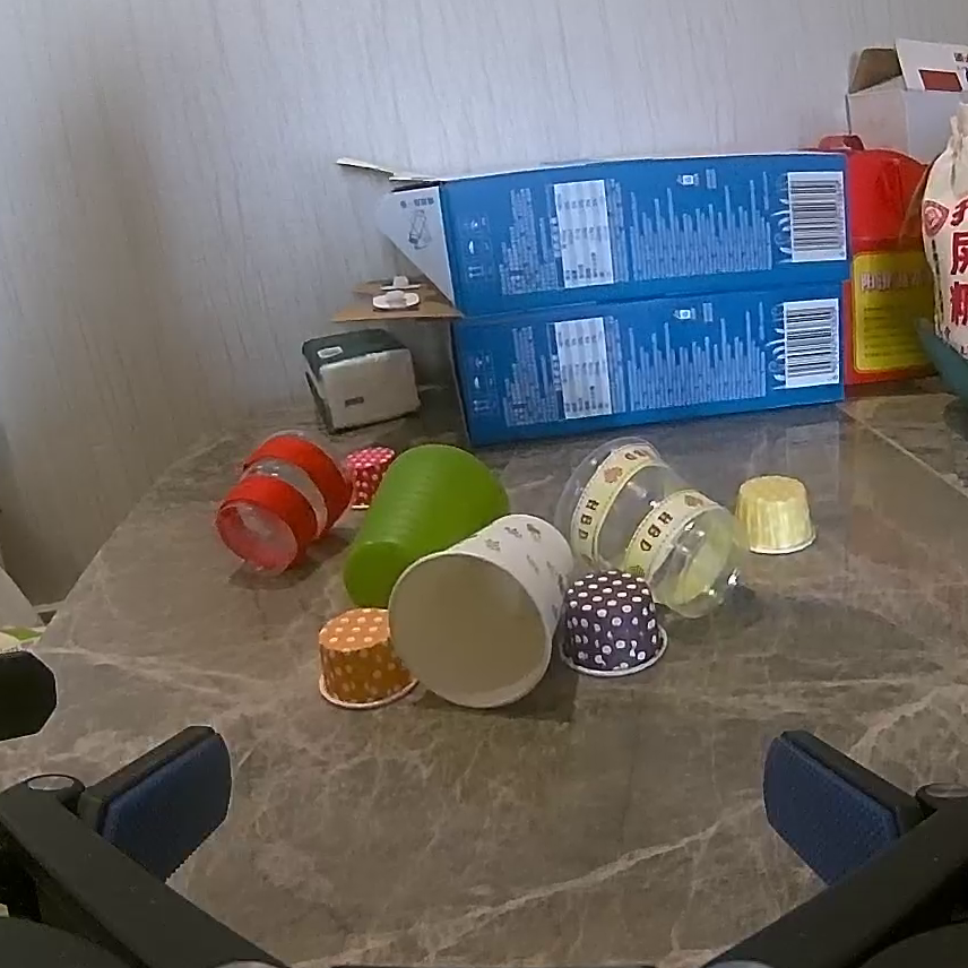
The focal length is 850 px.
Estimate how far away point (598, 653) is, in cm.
36.5
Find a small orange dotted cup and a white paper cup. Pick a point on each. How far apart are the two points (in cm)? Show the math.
Small orange dotted cup: pixel (361, 672), depth ≈ 36.4 cm
White paper cup: pixel (474, 616), depth ≈ 34.1 cm
Gap in the image plane ≈ 5.7 cm
Depth gap = 36.4 − 34.1 = 2.3 cm
Straight-line distance = √(gap in the image plane² + depth gap²) = √(5.7² + 2.3²) = 6.1 cm
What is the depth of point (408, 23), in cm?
72.1
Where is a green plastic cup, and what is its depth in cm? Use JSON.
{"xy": [437, 493], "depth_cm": 42.6}
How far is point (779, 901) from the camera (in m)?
0.24
